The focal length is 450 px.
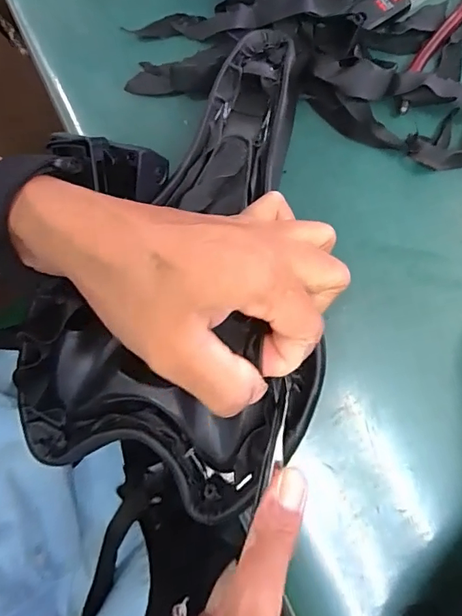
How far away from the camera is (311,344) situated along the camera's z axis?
8.28 inches

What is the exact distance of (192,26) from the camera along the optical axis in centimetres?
29.4

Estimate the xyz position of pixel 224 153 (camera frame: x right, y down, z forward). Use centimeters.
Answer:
(-0.4, -9.6, 26.0)

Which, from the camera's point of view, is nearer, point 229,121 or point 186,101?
point 229,121

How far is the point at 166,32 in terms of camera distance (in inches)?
11.82

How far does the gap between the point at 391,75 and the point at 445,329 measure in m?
0.168

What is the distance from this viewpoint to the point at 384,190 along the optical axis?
0.283 m

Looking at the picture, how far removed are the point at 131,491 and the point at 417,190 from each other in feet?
1.211

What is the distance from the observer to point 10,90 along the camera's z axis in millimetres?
485

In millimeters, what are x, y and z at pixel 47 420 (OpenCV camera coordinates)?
(-88, 44, 270)

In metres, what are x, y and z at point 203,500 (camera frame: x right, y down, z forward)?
(-0.009, 0.077, 0.255)

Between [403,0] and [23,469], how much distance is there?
424mm

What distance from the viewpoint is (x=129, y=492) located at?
19.40 inches

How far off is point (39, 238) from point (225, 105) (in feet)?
0.448

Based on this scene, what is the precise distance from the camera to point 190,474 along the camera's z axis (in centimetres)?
25.5

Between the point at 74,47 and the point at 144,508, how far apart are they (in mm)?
399

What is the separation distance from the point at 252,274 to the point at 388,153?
0.162 meters

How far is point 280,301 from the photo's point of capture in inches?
7.70

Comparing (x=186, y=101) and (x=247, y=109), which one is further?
(x=186, y=101)

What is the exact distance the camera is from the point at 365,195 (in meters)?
0.284
